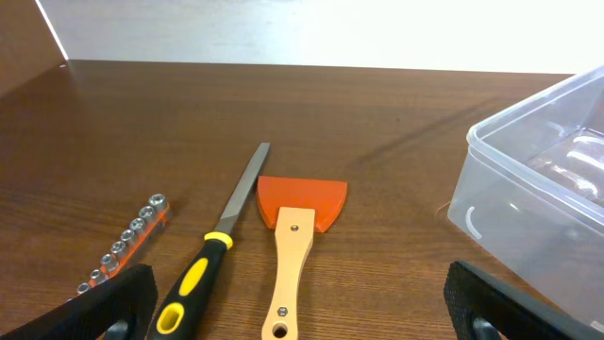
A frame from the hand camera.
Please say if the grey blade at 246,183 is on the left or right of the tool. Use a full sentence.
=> Relative to the end effector, the grey blade at 246,183 falls on the left.
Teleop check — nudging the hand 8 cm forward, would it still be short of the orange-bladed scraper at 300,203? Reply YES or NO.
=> YES.
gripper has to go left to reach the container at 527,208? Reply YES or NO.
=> NO.
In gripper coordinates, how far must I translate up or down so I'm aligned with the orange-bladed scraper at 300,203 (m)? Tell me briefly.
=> Move 0.093 m down.
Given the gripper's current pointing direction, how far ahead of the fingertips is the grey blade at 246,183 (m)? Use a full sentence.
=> Along the tool axis, the grey blade at 246,183 sits beyond the tool tip by 0.227 m.
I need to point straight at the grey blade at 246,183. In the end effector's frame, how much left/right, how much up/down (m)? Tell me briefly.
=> Shift 0.062 m left and 0.089 m down.
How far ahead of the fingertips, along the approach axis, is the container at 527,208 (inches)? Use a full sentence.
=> The container at 527,208 lies ahead of the gripper tips, along the gripper axis, by 4.7 in.
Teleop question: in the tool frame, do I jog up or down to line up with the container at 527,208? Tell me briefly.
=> Go down.
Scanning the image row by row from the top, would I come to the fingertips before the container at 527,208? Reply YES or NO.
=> NO.
